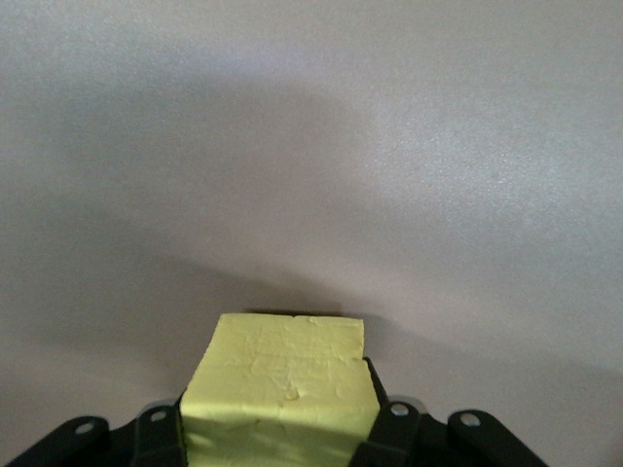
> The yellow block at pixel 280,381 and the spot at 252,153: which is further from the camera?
The spot at 252,153.
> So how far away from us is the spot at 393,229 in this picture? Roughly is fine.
Approx. 16cm.
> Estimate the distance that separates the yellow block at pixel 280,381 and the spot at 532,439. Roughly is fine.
Approx. 15cm.
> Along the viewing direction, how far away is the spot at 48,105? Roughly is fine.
Approx. 15cm.
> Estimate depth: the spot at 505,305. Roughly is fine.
Approx. 17cm.
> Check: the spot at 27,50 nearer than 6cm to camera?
No.
